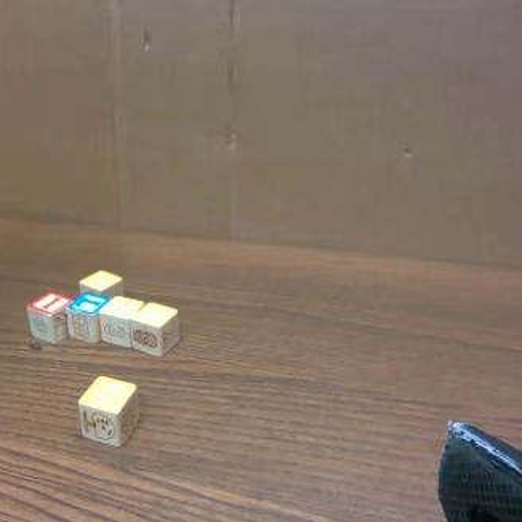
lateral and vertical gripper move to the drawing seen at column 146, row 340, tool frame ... left: 35mm and down: 168mm
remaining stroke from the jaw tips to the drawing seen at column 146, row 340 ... 293mm
